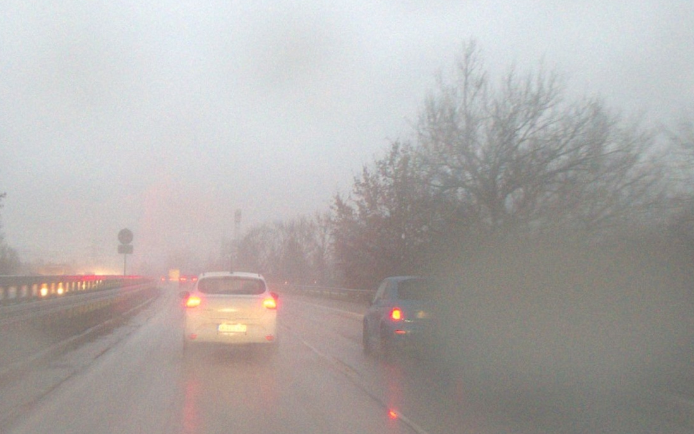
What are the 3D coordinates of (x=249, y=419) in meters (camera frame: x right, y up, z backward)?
(-1.62, -3.22, -16.80)

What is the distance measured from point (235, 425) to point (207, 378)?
34.9 inches

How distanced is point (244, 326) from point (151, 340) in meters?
1.56

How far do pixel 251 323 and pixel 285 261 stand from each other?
1141 millimetres

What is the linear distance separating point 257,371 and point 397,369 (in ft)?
8.52

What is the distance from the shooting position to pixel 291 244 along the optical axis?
1709 centimetres

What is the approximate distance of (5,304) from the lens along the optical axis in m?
19.2

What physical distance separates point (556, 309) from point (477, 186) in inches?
96.4

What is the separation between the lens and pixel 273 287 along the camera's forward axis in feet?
56.2

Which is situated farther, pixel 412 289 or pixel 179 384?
pixel 412 289

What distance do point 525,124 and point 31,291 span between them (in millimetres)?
30261

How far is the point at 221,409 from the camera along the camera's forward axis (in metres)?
16.7

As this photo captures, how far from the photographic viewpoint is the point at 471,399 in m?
18.0

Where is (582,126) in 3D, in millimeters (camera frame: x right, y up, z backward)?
(10146, 3727, -45446)

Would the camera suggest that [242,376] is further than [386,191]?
No

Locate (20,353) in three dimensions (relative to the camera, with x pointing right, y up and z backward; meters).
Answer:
(-5.43, -2.16, -16.52)

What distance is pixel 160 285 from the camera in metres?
16.7

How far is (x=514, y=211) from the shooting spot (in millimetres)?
18086

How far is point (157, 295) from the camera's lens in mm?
16786

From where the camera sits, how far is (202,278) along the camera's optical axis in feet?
56.1
